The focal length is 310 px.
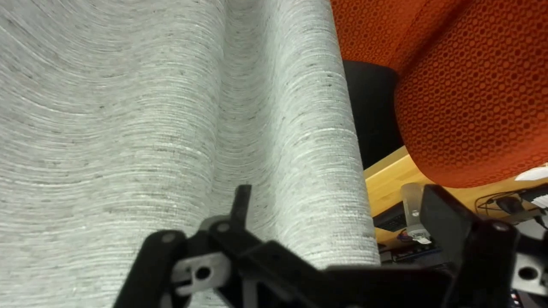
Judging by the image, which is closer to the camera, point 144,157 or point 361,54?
point 144,157

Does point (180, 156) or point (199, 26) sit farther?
point (199, 26)

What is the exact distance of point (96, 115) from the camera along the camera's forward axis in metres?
0.265

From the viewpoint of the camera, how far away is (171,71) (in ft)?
0.952

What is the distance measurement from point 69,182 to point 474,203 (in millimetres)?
1380

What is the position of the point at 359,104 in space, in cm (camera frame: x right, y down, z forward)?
(26.4, -15.8, 99.1)

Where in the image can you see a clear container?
(410,202)

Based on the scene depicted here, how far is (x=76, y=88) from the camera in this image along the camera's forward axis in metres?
0.271

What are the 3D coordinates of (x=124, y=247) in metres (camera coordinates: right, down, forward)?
(-0.099, 0.061, 0.206)

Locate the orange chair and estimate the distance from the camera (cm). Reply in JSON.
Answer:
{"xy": [471, 94], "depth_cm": 61.4}

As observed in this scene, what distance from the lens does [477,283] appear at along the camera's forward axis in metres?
0.080

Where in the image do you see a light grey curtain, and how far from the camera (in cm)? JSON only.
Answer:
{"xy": [171, 128], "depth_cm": 25.8}

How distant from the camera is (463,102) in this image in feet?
2.063

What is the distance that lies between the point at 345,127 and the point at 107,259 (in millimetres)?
182

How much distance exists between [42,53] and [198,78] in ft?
0.407

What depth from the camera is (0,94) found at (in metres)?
0.225

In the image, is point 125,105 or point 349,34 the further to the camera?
point 349,34

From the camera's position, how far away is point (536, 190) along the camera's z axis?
3.713 feet

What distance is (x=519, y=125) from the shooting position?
539 mm

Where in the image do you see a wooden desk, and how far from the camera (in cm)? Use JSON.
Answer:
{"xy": [387, 187], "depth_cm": 110.7}

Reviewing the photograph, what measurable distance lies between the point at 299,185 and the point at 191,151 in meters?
0.094
